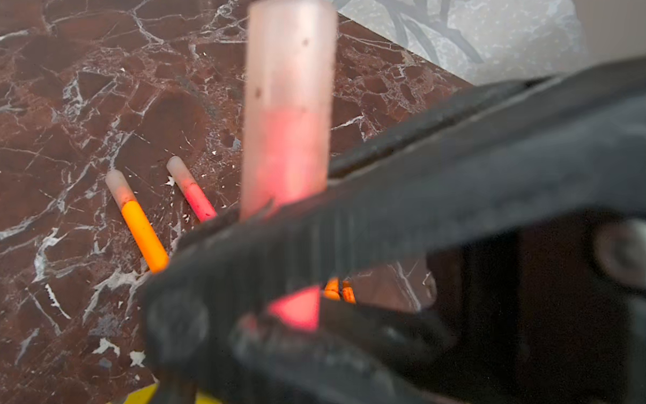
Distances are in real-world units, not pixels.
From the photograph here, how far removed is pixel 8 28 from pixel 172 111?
0.784ft

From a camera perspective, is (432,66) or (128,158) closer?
(128,158)

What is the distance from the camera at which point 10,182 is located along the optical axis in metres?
0.27

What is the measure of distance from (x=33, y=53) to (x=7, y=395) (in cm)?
33.9

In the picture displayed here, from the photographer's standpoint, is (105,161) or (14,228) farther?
(105,161)

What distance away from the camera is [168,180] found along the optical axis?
31.5cm

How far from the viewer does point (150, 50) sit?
1.340 feet

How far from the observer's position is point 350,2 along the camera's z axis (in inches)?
25.16

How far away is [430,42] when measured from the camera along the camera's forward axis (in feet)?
2.02

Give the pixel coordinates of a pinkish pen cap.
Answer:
[288, 59]

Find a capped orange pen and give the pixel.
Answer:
(142, 226)

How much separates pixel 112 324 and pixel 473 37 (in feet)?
1.96

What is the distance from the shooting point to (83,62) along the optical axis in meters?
0.37

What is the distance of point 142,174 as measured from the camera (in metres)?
0.31

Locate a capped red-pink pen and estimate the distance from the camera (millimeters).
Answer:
[193,190], 302 millimeters

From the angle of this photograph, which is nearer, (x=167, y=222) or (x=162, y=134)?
(x=167, y=222)

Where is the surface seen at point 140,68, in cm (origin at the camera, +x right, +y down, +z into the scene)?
(-21.5, -14.6, 38.7)

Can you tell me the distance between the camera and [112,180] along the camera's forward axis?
286mm

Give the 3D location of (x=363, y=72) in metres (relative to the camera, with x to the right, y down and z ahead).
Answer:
(0.052, -0.166, 0.495)

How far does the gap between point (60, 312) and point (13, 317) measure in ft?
0.10
